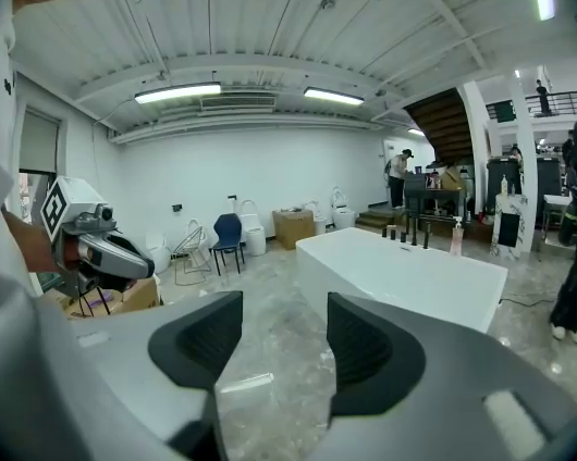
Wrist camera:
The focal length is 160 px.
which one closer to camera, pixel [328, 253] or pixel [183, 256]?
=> Pixel [328, 253]
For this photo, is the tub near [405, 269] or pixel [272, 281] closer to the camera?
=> The tub near [405, 269]
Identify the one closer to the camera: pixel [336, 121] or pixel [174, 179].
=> Pixel [174, 179]
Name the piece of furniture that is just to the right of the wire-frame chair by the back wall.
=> A dark blue chair.
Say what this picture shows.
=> A wide-angle view past a gripper's two dark jaws into a white-walled room with a white bathtub, chairs, toilets along the back wall and a few people.
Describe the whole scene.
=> A gripper's jaws reach into a bright, showroom-like space with a shiny grey floor and a white ceiling with strip lights. A white bathtub stands right of centre, while chairs, cardboard boxes and toilets are placed near the back wall. Another gripper-like device with a black-and-white marker is on the left, and a person in a cap stands by a cluttered dark table near the stairs on the right.
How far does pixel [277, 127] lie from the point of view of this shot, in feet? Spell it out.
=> Eleven feet
